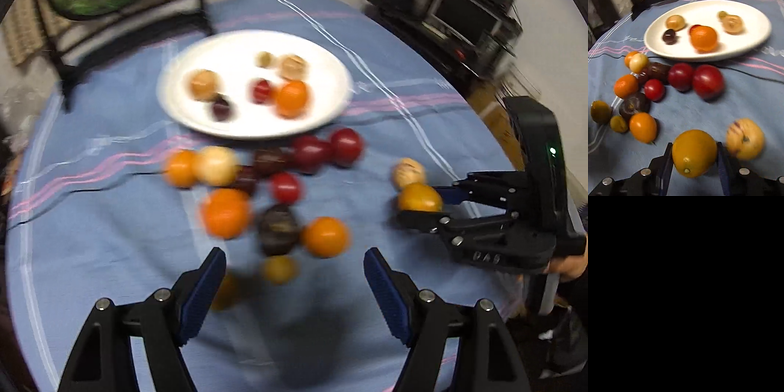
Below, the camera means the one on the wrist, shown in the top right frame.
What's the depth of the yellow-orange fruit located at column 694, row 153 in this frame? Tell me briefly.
Maybe 9.2 centimeters.
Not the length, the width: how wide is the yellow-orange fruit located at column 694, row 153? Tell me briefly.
That'd be about 3.5 centimeters.
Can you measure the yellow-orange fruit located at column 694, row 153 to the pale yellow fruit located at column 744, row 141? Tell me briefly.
roughly 5.2 centimeters
